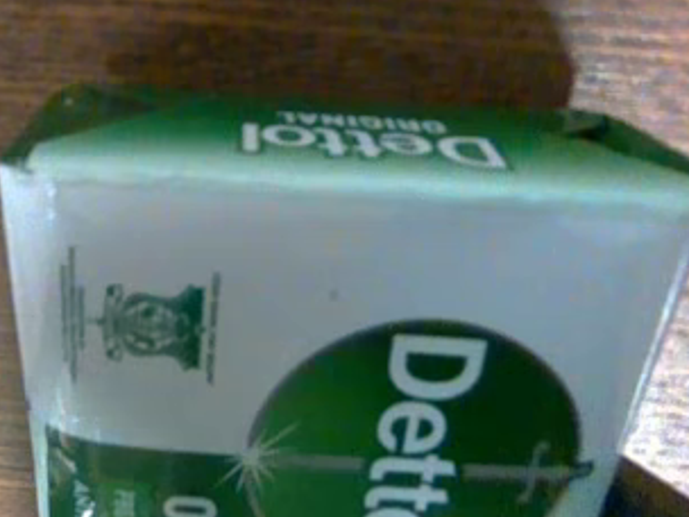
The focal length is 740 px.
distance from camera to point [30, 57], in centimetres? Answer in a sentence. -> In camera coordinates, point [30, 57] has a depth of 7.1 cm.
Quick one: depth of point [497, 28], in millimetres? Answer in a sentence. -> Along the camera's viewing axis, point [497, 28] is 78 mm out.
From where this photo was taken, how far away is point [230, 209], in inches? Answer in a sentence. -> The distance from the camera to point [230, 209] is 2.1 in.
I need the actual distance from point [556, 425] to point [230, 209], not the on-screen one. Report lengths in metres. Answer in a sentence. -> The vector from point [556, 425] to point [230, 209] has a length of 0.033 m.
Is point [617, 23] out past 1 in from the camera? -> yes
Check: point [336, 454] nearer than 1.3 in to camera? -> no
